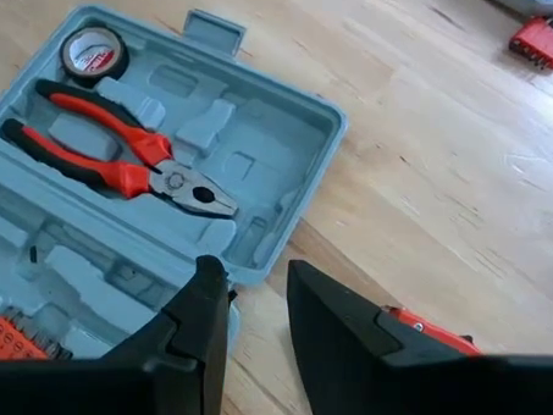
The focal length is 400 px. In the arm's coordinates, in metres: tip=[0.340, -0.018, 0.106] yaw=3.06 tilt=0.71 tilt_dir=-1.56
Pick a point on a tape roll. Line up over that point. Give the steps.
Tape roll: at (95, 56)
Going straight down, the gripper lands at: (260, 318)
Gap right in the image ≈ -0.106 m
Gap up in the image ≈ 0.172 m
Image right, in the arm's axes = (cos(yaw), sin(yaw)) = (cos(3.06), sin(3.06)) = (-0.997, 0.082)
Image up, in the arm's axes = (-sin(yaw), cos(yaw)) = (-0.082, -0.997)
Move = gap right × image right + gap up × image up = -0.106 × (-0.997, 0.082) + 0.172 × (-0.082, -0.997) = (0.092, -0.180) m
Target = tip + move = (0.340, -0.018) + (0.092, -0.180) = (0.432, -0.198) m
Length of the move = √(0.092² + (-0.180)²) = 0.202 m
Lined up before the move (within 0.02 m)? 0.202 ≥ 0.02, so no
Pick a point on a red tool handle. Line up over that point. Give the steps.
Red tool handle: at (122, 175)
Going straight down, the gripper lands at: (260, 318)
Gap right in the image ≈ -0.078 m
Gap up in the image ≈ 0.080 m
Image right, in the arm's axes = (cos(yaw), sin(yaw)) = (cos(3.06), sin(3.06)) = (-0.997, 0.082)
Image up, in the arm's axes = (-sin(yaw), cos(yaw)) = (-0.082, -0.997)
Move = gap right × image right + gap up × image up = -0.078 × (-0.997, 0.082) + 0.080 × (-0.082, -0.997) = (0.071, -0.086) m
Target = tip + move = (0.340, -0.018) + (0.071, -0.086) = (0.411, -0.104) m
Length of the move = √(0.071² + (-0.086)²) = 0.112 m
Lined up before the move (within 0.02 m)? 0.112 ≥ 0.02, so no
